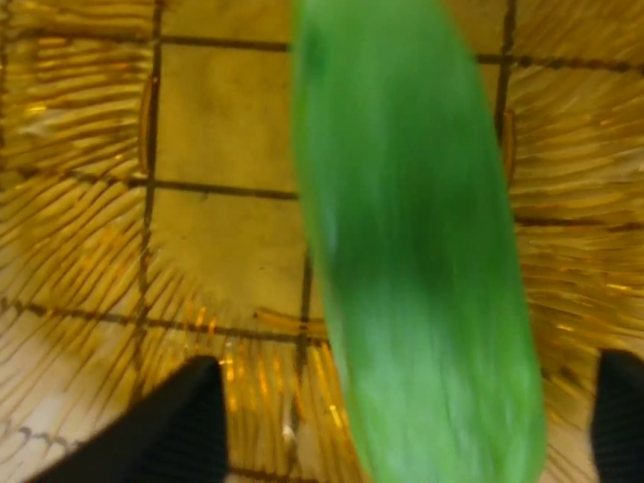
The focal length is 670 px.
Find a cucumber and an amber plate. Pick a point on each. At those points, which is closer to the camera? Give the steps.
Cucumber: pixel (415, 244), depth ≈ 16.6 cm
Amber plate: pixel (41, 169), depth ≈ 19.1 cm
Depths: 16.6 < 19.1
Closer to the camera: cucumber
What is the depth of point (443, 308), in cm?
16.7
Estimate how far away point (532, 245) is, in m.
0.17
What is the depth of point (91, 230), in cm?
19.1
